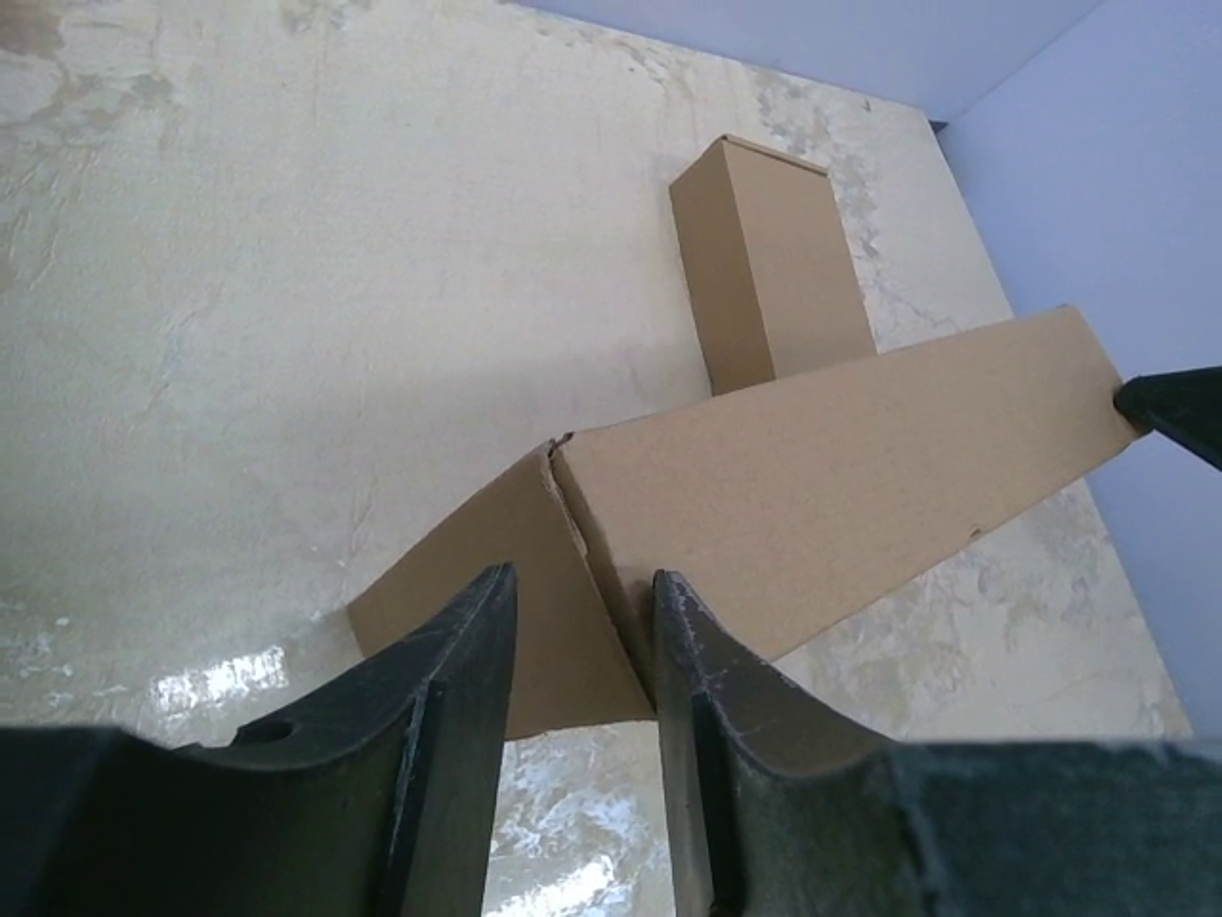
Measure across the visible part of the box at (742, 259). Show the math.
True size ~ 10.5 cm
Edge pixels: (686, 274), (842, 234)
Size in pixels = sqrt((842 - 686)**2 + (274 - 234)**2) = 161 px
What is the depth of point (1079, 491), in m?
0.631
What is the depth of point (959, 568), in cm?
50.9
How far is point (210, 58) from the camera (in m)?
0.340
